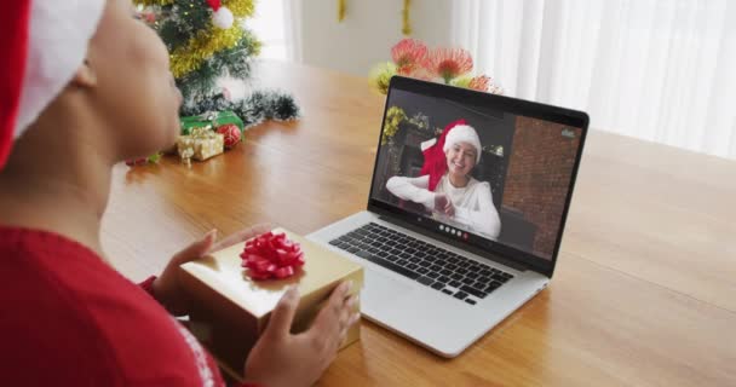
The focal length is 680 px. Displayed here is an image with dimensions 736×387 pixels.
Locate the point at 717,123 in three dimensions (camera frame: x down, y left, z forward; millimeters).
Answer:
(-224, -1126, 2176)

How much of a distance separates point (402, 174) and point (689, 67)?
1.54 meters

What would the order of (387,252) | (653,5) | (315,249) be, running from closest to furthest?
(315,249) < (387,252) < (653,5)

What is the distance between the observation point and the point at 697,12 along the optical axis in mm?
2109

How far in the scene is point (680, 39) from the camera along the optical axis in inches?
85.4

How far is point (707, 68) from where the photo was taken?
2150 mm

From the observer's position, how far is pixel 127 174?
4.33 feet

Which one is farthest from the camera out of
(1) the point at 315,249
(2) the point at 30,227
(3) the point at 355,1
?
(3) the point at 355,1

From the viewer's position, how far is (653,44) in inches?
87.9

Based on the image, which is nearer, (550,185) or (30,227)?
(30,227)

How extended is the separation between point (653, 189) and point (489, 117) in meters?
0.43

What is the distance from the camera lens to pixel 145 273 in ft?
3.14

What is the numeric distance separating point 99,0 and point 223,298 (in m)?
0.33

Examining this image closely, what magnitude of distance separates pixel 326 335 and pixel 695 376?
413 mm

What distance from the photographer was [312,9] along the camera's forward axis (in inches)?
134

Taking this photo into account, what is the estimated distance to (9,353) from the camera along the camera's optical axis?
54cm

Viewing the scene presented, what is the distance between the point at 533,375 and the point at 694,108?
69.7 inches

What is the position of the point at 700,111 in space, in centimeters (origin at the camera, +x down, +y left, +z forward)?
(-27, -109, 221)

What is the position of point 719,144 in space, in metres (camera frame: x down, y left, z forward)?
(-0.16, -1.14, 2.20)

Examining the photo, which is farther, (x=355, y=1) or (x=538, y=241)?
(x=355, y=1)

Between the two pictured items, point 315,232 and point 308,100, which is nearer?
point 315,232

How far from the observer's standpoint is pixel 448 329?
81 cm

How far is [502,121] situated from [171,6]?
0.79m
